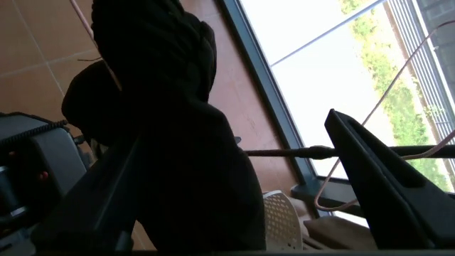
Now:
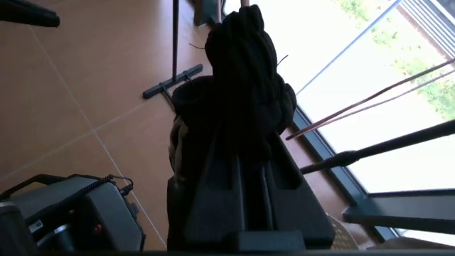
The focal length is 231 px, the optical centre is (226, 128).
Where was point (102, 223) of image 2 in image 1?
[48, 170]
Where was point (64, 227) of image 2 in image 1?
[2, 168]
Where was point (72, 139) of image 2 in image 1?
[20, 67]
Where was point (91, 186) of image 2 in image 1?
[39, 130]
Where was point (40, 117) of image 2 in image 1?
out of view
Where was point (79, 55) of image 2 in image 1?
out of view
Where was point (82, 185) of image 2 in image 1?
[27, 127]
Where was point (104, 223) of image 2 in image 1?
[52, 171]
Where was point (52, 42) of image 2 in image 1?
out of view
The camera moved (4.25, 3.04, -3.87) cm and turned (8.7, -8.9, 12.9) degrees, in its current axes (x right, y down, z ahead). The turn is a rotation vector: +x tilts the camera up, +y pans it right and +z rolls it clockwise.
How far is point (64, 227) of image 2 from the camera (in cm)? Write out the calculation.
Same point in image 1: (2, 168)
Lens distortion: too large to triangulate
Depth ≈ 86.1 cm
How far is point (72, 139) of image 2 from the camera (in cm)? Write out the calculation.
Same point in image 1: (20, 67)
Lens distortion: small
Corrected for the turn = (20, 67) rotated by (-8.7, 8.9, -12.9) degrees = (75, 145)
Disparity in y = 145 - 139 = 6 px, too small to triangulate
Depth ≈ 115.8 cm
